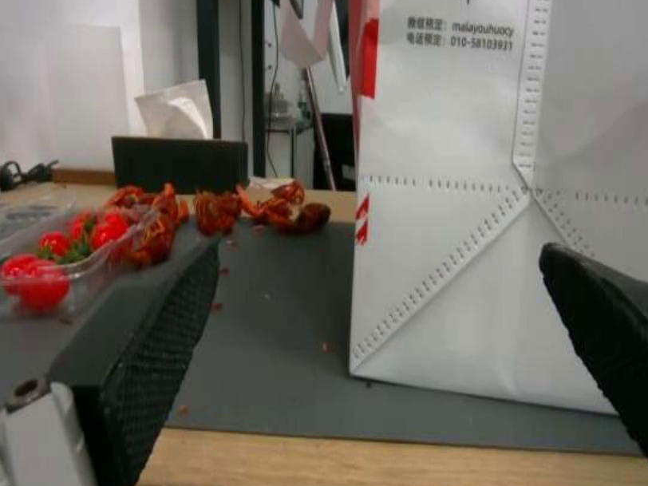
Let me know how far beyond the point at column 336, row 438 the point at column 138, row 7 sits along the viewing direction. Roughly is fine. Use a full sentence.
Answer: Relative to the point at column 336, row 438, the point at column 138, row 7 is further back by 60 cm.
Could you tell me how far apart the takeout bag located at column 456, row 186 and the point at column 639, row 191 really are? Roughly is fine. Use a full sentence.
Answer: The Euclidean distance from the takeout bag located at column 456, row 186 to the point at column 639, row 191 measures 10 cm.
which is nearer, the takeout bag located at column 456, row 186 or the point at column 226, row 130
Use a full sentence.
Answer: Between the takeout bag located at column 456, row 186 and the point at column 226, row 130, the one more in the foreground is the takeout bag located at column 456, row 186.
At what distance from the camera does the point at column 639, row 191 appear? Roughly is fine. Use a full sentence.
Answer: The image puts the point at column 639, row 191 at a depth of 20 cm.
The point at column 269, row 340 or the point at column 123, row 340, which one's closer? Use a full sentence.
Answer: Looking at the point at column 123, row 340 and the point at column 269, row 340, the camera sits closer to the point at column 123, row 340.
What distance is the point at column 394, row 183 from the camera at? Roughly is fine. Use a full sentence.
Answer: The depth of the point at column 394, row 183 is 22 cm.
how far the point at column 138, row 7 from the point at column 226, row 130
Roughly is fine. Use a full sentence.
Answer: A string stretched from the point at column 138, row 7 to the point at column 226, row 130 would measure 34 cm.
